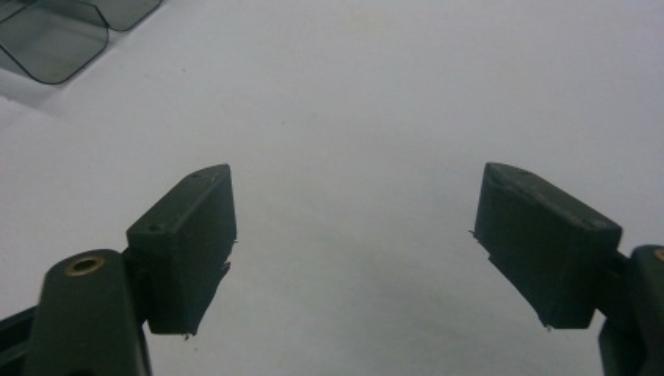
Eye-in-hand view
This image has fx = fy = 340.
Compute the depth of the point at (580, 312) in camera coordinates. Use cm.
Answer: Roughly 7.3 cm.
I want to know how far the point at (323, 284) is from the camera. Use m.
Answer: Roughly 0.145 m.
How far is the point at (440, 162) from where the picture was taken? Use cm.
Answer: Roughly 17.7 cm.
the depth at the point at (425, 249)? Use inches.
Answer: Roughly 6.0 in.
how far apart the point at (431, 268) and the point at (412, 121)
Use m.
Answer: Roughly 0.085 m.
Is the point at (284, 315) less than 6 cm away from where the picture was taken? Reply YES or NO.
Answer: NO.
